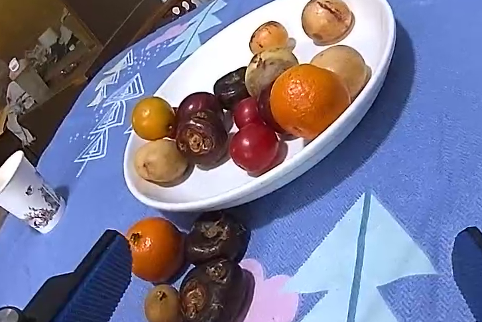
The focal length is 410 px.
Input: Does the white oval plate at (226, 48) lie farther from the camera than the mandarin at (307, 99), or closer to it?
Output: farther
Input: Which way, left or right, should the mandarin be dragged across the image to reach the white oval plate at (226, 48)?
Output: left
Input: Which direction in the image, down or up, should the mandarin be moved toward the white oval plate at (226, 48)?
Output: up
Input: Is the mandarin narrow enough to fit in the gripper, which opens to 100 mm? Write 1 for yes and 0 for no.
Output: 1
